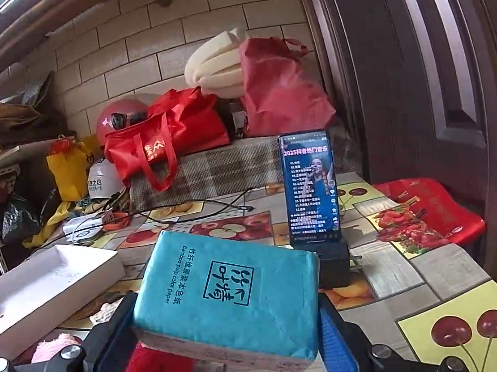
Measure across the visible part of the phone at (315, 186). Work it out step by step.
Actual size: about 7.1 cm
Opposite edges: (285, 190), (336, 184)
Apparent size = sqrt((336 - 285)^2 + (190 - 184)^2) = 51 px
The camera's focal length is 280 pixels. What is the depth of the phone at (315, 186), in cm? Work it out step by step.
Depth = focal length * actual size / apparent size = 280 * 7.1 / 51 = 39.0 cm
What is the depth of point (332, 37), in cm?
68.6
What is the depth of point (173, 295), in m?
0.102
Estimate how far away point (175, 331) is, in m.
0.093
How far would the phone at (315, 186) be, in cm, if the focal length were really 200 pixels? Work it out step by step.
Depth = focal length * actual size / apparent size = 200 * 7.1 / 51 = 27.8 cm
